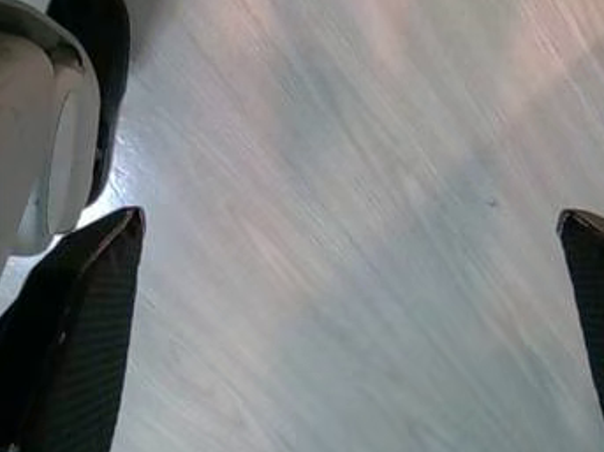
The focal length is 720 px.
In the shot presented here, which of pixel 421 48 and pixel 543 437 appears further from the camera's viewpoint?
pixel 543 437

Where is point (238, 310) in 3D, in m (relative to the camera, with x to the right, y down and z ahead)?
(-0.061, 0.079, 0.694)

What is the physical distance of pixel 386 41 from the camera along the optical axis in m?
0.625

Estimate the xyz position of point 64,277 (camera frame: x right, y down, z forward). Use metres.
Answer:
(-0.028, 0.006, 0.085)

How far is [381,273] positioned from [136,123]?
28.0 cm

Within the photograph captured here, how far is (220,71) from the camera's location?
1.974 feet

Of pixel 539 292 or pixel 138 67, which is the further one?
pixel 539 292

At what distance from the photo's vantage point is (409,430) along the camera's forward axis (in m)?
0.797

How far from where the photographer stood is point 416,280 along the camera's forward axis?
2.383 ft

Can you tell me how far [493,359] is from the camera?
0.788m

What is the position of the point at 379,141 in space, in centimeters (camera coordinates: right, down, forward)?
(7.2, -8.0, 66.0)

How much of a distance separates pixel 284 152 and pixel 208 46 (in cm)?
11.8

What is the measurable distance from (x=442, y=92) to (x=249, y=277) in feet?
0.824

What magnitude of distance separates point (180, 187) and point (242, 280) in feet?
0.363

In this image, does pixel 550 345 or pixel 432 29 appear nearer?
pixel 432 29

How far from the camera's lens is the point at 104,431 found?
0.091m

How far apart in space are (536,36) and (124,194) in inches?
16.01

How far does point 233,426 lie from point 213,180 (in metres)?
0.262

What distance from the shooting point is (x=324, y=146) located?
25.60 inches

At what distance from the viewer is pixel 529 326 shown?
2.562 feet

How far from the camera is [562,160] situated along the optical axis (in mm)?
714
